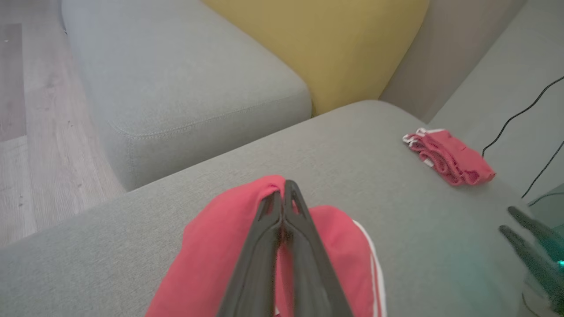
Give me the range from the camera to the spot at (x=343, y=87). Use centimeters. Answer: 67.9 centimeters
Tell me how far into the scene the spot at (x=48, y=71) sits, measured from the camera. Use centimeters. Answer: 103.1 centimeters
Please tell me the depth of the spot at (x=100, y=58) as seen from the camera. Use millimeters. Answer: 558 millimeters
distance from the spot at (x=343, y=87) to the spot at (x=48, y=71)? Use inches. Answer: 57.3 inches
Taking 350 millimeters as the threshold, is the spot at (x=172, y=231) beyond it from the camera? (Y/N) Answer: N
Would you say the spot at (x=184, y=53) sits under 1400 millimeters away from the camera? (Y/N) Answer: Y
